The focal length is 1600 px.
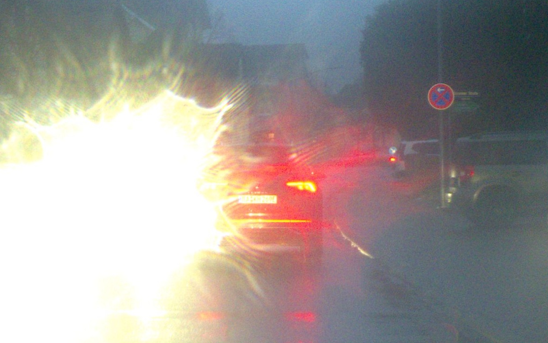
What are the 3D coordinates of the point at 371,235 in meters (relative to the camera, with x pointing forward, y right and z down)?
(21.06, 1.28, 0.84)

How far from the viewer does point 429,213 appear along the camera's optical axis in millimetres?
37007

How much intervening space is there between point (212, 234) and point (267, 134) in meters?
1.48

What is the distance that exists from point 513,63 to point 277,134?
706 inches

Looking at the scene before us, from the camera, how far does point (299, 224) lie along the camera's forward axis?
21.0m

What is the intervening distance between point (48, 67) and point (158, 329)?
35.0 meters

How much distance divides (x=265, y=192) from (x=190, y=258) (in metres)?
1.32

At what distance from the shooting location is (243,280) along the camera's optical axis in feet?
68.8

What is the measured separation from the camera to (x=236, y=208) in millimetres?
21011

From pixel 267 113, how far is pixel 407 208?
16.6m

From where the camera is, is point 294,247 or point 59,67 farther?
point 59,67

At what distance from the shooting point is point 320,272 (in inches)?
829

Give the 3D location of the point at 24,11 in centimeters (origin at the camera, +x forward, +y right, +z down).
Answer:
(4907, -764, -485)

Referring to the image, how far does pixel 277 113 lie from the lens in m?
21.0

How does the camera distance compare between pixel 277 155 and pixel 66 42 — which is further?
pixel 66 42

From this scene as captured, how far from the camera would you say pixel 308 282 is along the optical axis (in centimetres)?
2096

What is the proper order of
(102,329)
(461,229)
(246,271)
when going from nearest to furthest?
(102,329) < (246,271) < (461,229)

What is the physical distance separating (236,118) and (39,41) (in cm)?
2735

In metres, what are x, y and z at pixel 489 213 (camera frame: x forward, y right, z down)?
(27.34, 3.67, 0.71)

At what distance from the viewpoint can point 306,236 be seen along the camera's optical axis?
68.9 ft

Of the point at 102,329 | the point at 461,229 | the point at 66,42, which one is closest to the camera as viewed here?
the point at 102,329

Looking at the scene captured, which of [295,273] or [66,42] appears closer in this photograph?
[295,273]

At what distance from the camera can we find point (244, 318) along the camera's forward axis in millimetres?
21021
